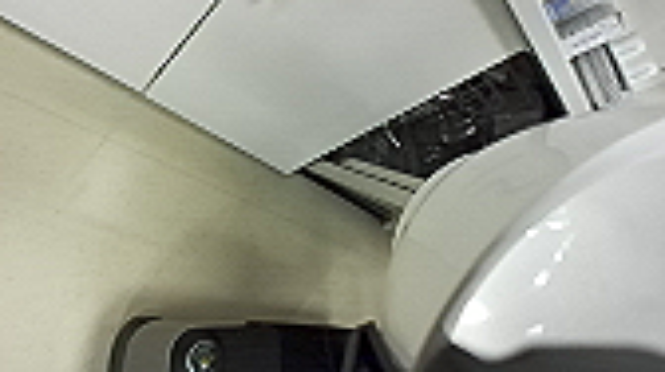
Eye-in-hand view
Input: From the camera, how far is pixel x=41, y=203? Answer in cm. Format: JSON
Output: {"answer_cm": 75.4}
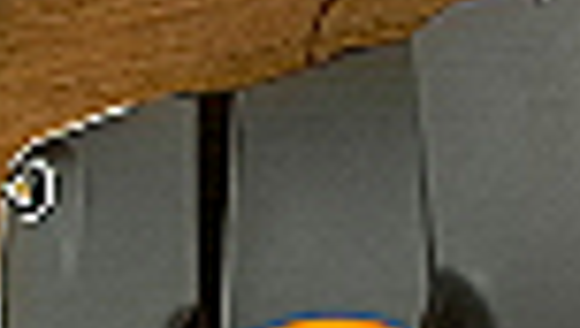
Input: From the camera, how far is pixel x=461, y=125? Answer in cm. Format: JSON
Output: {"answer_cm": 45.2}
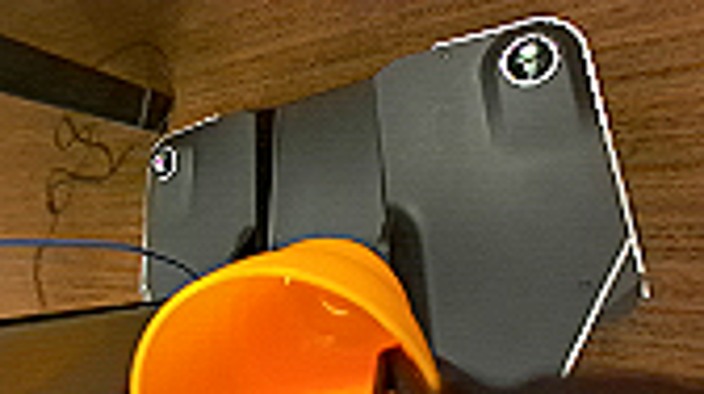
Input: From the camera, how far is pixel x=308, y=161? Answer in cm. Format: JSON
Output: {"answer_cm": 55.6}
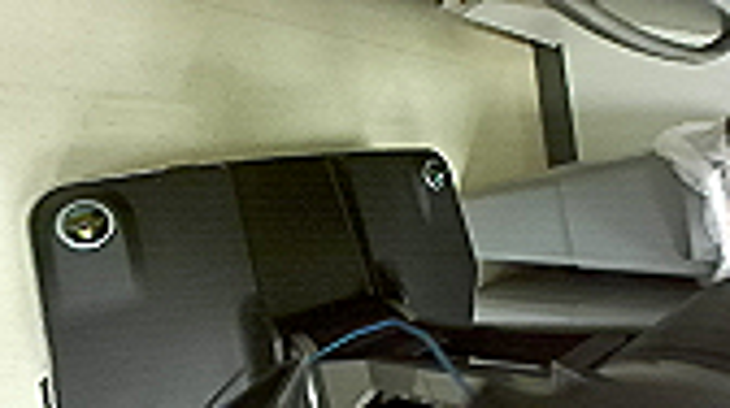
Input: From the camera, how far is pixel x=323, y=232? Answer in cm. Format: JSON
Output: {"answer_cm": 63.3}
